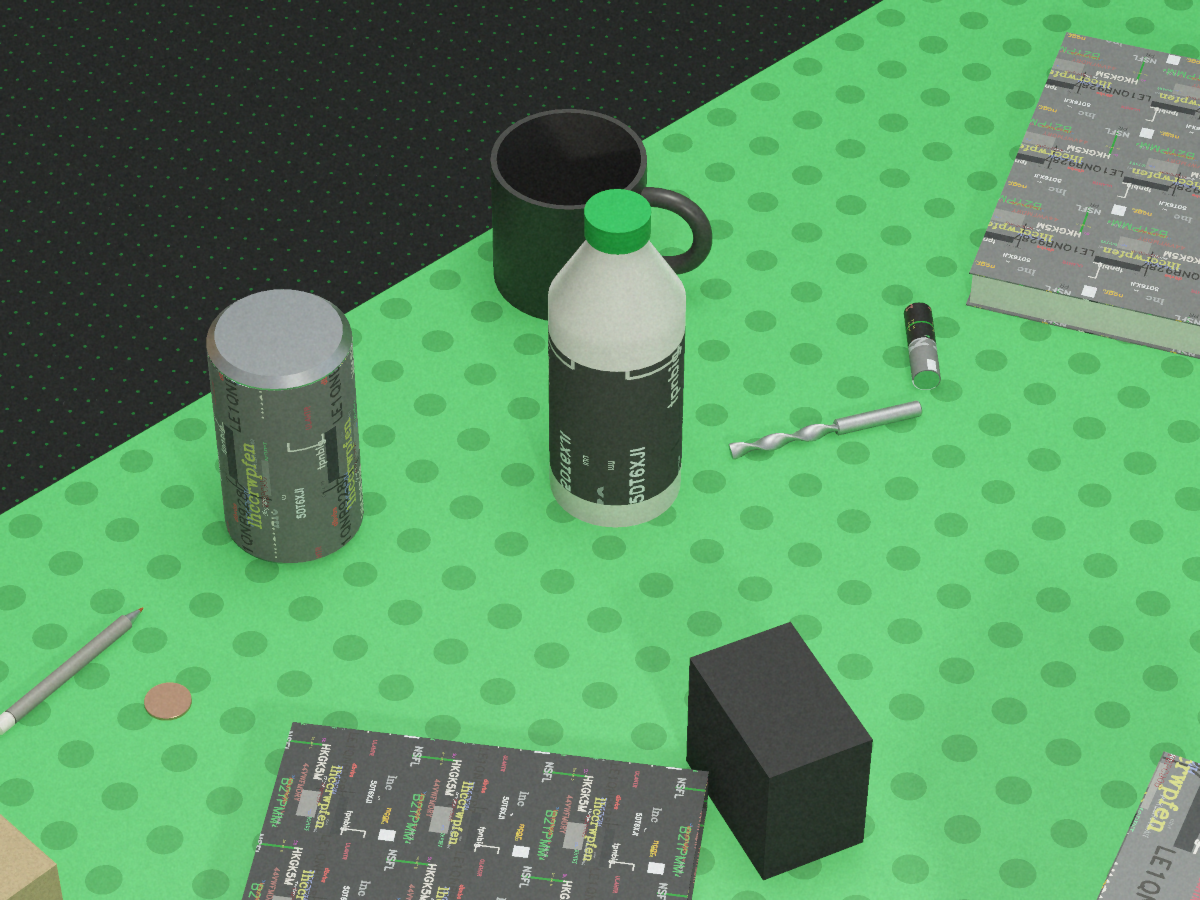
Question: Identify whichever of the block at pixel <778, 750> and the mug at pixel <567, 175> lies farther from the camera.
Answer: the mug

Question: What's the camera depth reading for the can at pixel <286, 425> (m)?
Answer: 1.51 metres

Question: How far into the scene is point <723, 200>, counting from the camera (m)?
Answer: 1.77 metres

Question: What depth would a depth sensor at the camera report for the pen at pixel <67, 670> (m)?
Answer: 1.53 metres

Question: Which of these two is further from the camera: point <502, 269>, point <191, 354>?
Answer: point <191, 354>

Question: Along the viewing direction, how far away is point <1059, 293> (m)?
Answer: 1.69 metres

